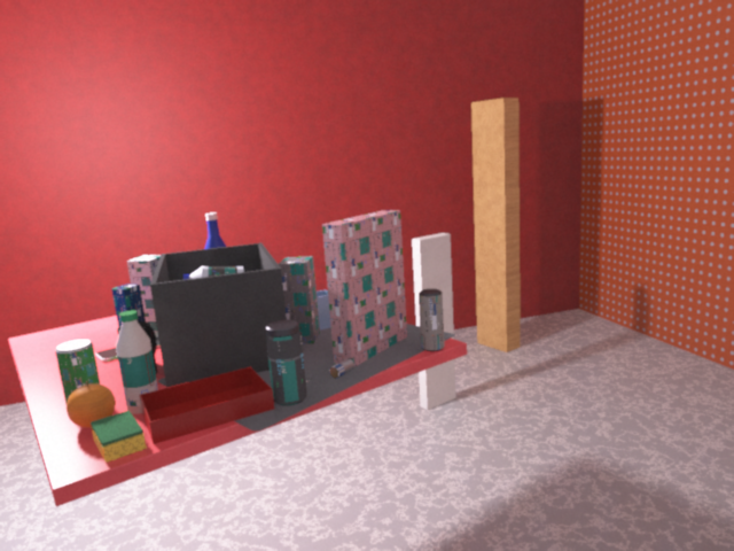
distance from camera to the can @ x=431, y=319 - 1.23 m.
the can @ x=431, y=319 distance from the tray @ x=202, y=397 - 0.50 m.
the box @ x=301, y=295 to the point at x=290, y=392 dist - 0.35 m.
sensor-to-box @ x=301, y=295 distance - 1.33 m.
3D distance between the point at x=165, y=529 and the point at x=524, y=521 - 1.34 m.
